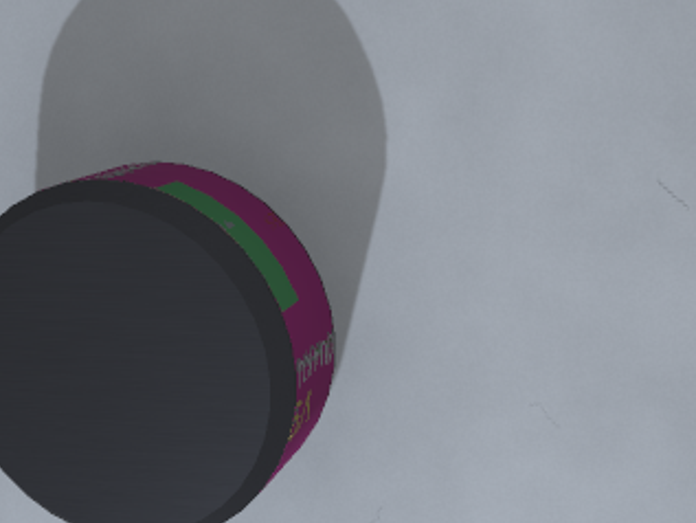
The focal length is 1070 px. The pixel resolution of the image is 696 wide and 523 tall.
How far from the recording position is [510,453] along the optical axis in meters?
0.25

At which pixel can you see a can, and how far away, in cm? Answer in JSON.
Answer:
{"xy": [141, 348], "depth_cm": 23.5}

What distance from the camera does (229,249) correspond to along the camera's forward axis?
22.6 cm

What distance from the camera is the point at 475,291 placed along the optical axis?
0.25 metres

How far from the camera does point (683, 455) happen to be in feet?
0.79

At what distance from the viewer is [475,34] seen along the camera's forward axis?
0.23 m

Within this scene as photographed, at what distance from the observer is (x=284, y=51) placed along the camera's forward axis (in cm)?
24.7

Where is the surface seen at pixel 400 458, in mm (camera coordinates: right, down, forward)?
(13, 48, 261)

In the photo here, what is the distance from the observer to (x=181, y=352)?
233mm

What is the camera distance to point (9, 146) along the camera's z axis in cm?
27.5
